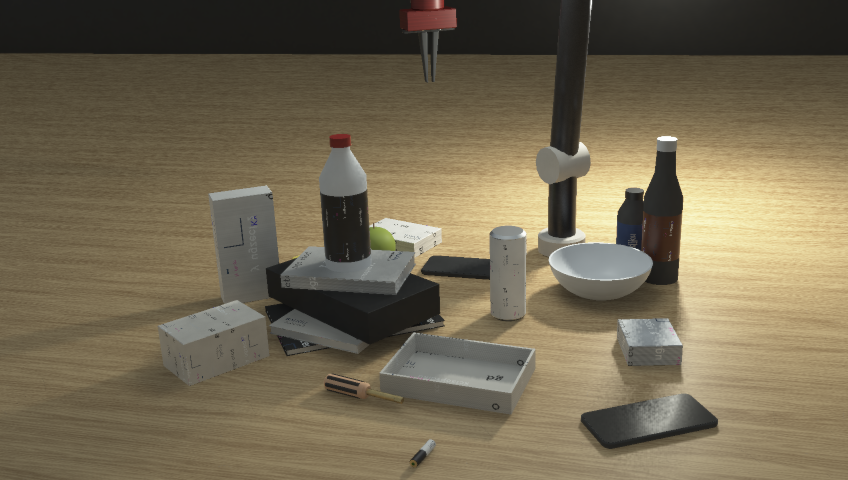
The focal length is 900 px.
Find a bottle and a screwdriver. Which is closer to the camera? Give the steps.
Bottle: at (344, 209), depth ≈ 126.1 cm
Screwdriver: at (356, 388), depth ≈ 112.7 cm
Compare the depths: 112.7 < 126.1
Closer: screwdriver
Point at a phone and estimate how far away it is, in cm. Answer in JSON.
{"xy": [648, 420], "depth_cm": 105.0}
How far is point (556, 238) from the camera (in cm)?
155.1
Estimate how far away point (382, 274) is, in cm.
128.2
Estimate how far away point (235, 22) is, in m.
3.90
